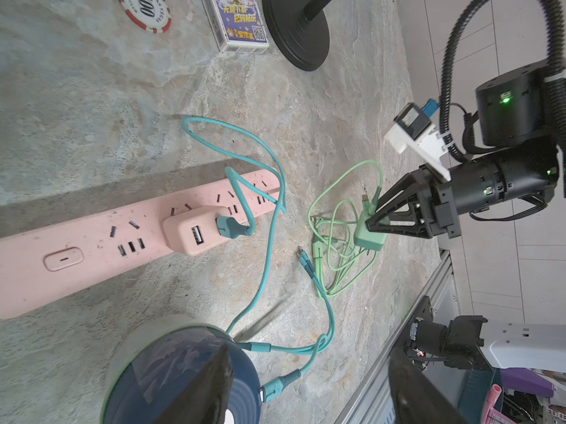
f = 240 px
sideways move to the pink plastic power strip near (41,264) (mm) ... left 167
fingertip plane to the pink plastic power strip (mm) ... 58
